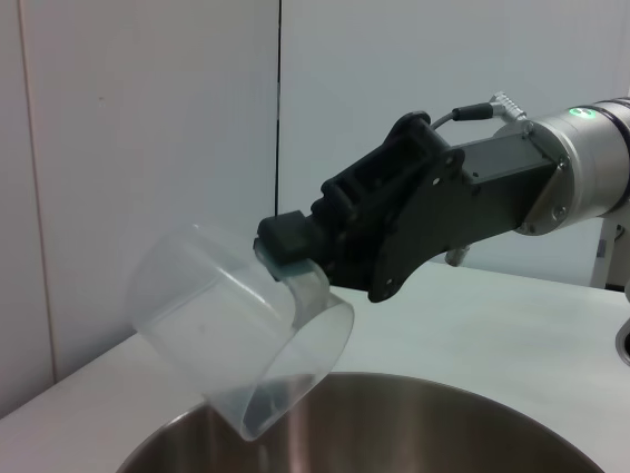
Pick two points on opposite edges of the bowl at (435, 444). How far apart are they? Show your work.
Physical size ≈ 21.1 cm
Opposite edges: (131, 453), (582, 453)
Size in pixels = 582 - 131 = 451 px
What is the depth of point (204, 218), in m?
0.716
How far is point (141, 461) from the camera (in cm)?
30.5
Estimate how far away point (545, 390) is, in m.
0.557
